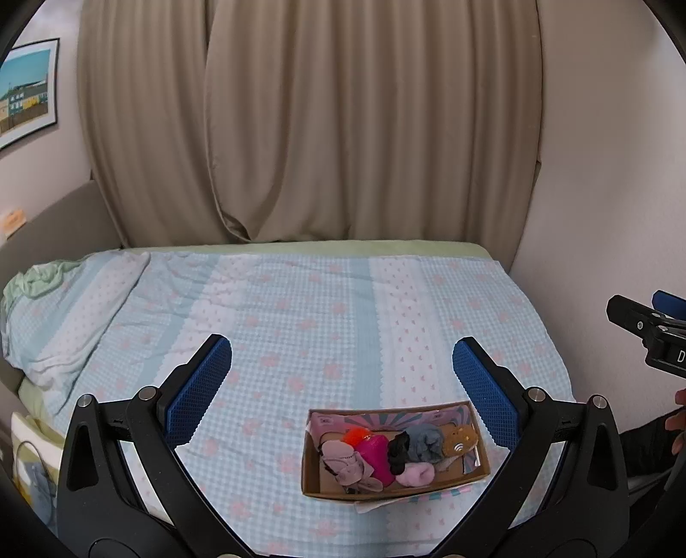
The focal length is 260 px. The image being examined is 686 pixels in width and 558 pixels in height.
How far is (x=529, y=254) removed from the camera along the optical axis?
940 millimetres

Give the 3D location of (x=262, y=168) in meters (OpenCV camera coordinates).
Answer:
(-0.274, -0.338, 0.843)

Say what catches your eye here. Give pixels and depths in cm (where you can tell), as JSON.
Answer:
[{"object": "brown plush", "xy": [461, 442]}, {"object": "pale pink roll", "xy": [416, 475]}, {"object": "shallow cardboard box", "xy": [311, 481], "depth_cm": 36.0}, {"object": "black scrunchie", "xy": [399, 449]}, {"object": "grey cloth", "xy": [425, 442], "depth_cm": 40.9}, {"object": "rumpled pillow", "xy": [64, 309]}]

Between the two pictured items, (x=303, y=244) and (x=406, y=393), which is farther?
(x=303, y=244)

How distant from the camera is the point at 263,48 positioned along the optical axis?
22.93 inches

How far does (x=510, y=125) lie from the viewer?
751mm

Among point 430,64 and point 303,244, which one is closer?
point 430,64

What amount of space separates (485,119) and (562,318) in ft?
2.578

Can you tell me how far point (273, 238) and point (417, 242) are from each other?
0.601 metres

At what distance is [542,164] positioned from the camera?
0.798m

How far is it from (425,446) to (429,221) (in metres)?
0.845

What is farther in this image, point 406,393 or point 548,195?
point 548,195

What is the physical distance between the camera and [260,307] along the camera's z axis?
32.28 inches

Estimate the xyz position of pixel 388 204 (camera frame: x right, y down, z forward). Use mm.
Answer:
(182, -241, 1002)

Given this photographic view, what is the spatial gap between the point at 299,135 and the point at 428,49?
1.828 ft

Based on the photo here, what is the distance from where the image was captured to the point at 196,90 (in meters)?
0.668

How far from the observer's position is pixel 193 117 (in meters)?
0.727

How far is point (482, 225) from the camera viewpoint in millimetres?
1012
